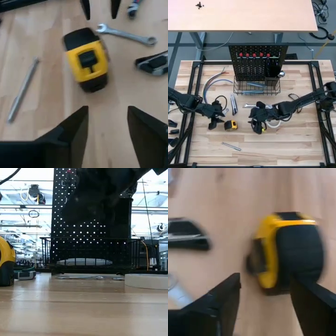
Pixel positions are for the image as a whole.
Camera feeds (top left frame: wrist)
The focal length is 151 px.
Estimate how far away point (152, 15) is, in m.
0.304
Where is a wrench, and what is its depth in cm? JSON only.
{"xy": [126, 33], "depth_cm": 28.7}
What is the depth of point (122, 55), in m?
0.270
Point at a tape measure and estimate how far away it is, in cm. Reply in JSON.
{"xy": [85, 59], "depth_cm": 19.2}
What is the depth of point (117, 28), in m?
0.304
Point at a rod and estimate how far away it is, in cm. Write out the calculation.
Pixel: (23, 89)
Opposite edges: (8, 122), (37, 58)
Size in the image = sqrt((37 - 8)^2 + (122 - 58)^2) = 70 px
Real size: about 13.0 cm
Depth = focal length * real size / size in the image = 151 * 13.0 / 70 = 28.0 cm
